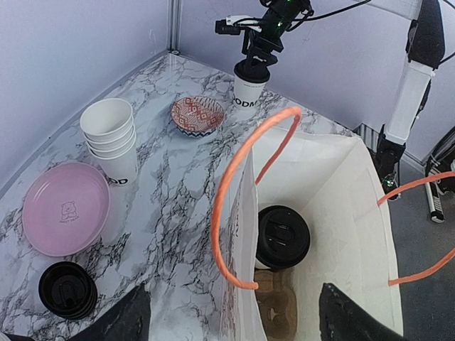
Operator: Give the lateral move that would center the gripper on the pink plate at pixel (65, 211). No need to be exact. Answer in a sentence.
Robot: The lateral move that lines the hand up with the pink plate at pixel (65, 211) is 0.33 m left.
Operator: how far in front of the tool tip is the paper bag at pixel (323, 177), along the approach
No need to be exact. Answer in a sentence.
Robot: The gripper's remaining advance to be level with the paper bag at pixel (323, 177) is 0.19 m.
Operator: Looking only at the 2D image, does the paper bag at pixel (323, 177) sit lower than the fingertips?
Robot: No.
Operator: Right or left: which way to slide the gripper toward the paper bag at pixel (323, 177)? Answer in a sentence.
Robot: To bring the tool in line with the paper bag at pixel (323, 177), nudge it right.
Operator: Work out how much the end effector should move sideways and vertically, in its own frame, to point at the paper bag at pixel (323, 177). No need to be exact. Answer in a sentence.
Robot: In gripper coordinates, pointing the fingers straight at the paper bag at pixel (323, 177) calls for a shift of 0.11 m right and 0.03 m down.
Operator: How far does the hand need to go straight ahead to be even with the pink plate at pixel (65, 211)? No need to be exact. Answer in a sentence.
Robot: The axial distance from the jaws to the pink plate at pixel (65, 211) is 0.26 m.
